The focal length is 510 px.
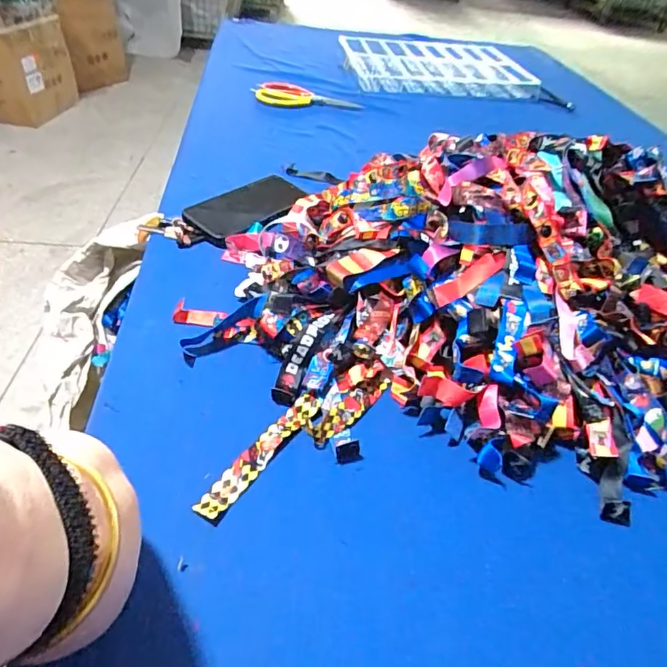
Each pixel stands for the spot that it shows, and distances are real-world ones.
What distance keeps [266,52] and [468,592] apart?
1.350 meters

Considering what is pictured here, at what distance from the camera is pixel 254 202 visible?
0.656m

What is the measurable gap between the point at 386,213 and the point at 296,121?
1.687 ft

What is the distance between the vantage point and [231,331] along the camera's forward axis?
1.631ft

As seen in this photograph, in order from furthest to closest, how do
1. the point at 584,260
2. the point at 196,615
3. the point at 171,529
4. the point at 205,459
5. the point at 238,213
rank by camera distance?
the point at 238,213 > the point at 584,260 > the point at 205,459 > the point at 171,529 > the point at 196,615

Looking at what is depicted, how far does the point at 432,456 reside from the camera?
42.0 centimetres

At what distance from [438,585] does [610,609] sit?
0.117 metres

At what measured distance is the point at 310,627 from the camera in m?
0.317

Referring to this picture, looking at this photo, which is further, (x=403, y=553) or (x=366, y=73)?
(x=366, y=73)

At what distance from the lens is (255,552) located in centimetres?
34.7

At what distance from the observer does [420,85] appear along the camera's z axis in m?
1.188

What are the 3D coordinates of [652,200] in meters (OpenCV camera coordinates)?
(0.359, -0.150, 0.567)

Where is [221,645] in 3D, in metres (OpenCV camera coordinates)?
(-0.066, 0.184, 0.302)

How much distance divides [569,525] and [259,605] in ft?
0.771

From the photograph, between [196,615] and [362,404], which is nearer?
[196,615]

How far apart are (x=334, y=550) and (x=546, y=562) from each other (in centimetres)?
15.2

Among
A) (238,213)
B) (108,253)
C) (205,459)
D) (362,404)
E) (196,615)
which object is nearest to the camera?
(196,615)

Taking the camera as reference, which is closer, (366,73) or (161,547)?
(161,547)

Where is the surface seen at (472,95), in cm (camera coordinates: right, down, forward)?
(32.7, -55.8, 117.8)

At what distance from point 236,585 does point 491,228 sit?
0.374m

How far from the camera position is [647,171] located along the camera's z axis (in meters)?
0.556

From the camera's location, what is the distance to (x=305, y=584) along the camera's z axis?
0.336 metres

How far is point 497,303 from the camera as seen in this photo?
461 millimetres
